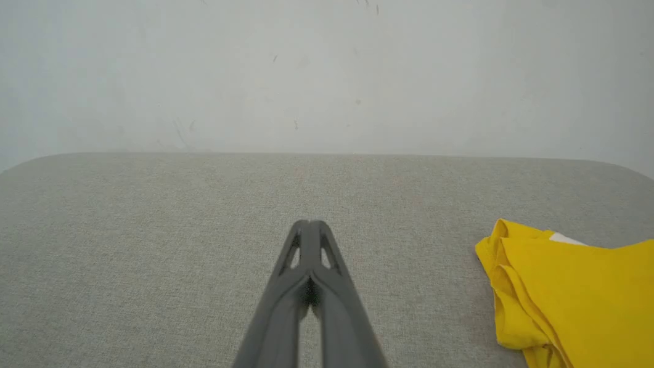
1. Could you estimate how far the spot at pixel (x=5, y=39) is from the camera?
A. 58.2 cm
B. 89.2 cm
A.
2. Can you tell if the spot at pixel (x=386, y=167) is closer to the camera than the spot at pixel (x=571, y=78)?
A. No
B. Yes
B.
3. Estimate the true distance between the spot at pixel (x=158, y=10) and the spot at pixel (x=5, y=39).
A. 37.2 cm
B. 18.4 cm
A.
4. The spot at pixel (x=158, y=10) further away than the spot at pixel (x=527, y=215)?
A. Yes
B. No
A.
